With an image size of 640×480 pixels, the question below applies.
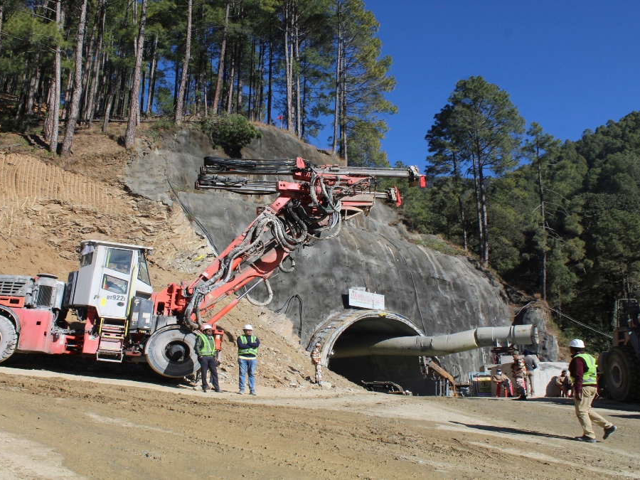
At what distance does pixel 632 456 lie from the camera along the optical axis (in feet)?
26.1

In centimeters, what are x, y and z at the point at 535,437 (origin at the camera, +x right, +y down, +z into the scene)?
(345, 316, 917)

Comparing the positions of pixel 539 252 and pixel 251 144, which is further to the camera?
pixel 539 252

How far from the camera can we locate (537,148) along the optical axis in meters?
45.6

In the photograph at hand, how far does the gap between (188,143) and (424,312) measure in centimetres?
1386

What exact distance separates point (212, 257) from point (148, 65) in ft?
71.6

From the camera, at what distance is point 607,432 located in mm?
8631

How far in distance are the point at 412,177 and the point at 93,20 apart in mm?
23601

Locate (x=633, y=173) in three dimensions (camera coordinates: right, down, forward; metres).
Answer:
(33.02, -6.97, 60.88)

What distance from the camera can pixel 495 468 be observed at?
21.7 ft

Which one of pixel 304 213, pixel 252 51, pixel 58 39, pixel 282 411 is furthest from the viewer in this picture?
pixel 252 51

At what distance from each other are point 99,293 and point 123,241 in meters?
7.68

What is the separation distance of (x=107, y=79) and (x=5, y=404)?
33917 millimetres

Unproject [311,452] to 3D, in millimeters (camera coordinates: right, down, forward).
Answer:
(-107, 2502, 6608)

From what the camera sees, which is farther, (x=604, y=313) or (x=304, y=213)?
(x=604, y=313)

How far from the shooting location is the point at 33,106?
92.7 ft

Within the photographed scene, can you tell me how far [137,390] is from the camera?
1075cm

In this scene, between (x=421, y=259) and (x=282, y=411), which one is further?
(x=421, y=259)

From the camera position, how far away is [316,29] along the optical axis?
39.0 metres

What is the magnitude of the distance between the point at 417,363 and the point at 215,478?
22.7 m

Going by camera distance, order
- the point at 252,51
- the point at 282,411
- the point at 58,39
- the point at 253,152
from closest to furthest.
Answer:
1. the point at 282,411
2. the point at 58,39
3. the point at 253,152
4. the point at 252,51

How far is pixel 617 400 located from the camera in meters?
14.4

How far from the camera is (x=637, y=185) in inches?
2316
